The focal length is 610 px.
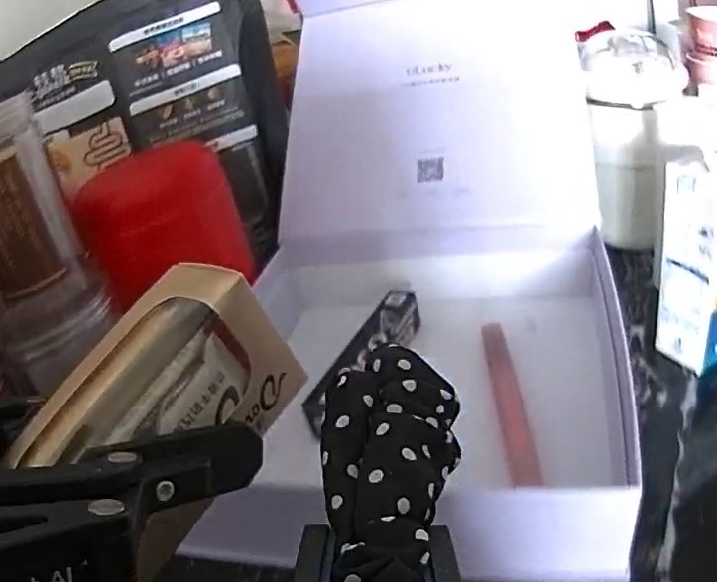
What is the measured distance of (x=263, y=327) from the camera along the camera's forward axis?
17.9 centimetres

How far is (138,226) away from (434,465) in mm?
273

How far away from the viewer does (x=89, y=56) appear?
411 mm

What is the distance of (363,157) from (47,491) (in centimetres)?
36.7

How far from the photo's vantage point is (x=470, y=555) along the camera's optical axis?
23.4cm

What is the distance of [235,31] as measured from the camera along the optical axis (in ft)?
1.40

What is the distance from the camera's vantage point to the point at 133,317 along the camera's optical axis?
0.563 feet

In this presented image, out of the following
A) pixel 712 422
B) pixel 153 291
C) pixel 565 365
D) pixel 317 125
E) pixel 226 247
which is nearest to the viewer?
pixel 153 291

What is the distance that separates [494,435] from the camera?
0.31m

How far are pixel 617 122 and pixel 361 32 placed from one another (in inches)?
8.63

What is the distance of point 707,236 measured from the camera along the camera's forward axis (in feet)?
0.92

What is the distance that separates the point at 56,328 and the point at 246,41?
257mm

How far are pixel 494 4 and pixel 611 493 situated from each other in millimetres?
395

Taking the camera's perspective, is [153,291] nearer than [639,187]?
Yes

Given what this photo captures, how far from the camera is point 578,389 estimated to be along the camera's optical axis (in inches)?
12.85

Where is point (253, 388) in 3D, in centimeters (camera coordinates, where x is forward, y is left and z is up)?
(17.8, 3.1, -2.8)

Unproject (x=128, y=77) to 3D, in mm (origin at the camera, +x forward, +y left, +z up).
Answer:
(418, 171, 165)

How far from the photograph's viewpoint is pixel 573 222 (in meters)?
0.38

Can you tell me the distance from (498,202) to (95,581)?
352 millimetres

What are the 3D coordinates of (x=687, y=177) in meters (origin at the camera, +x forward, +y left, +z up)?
(0.278, -0.166, 0.063)

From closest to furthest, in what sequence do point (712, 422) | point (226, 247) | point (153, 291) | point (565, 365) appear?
point (153, 291)
point (712, 422)
point (565, 365)
point (226, 247)

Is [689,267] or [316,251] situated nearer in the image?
[689,267]

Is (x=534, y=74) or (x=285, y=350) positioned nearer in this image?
(x=285, y=350)
